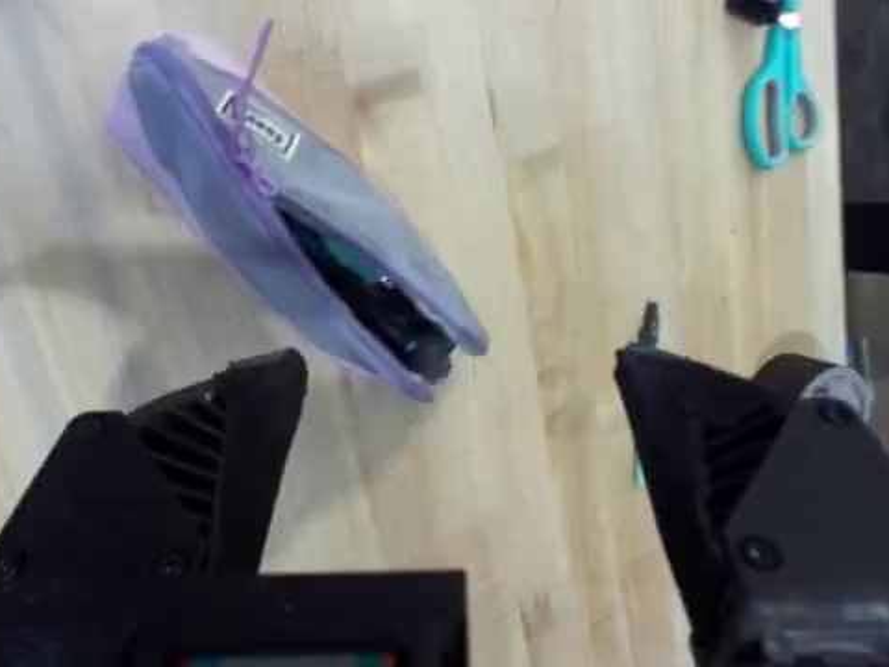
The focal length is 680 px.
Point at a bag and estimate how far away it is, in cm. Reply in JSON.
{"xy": [273, 195], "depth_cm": 29.0}
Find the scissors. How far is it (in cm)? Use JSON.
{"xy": [778, 113], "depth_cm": 51.9}
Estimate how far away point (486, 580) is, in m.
0.491
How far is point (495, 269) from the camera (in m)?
0.451
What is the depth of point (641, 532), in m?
0.546
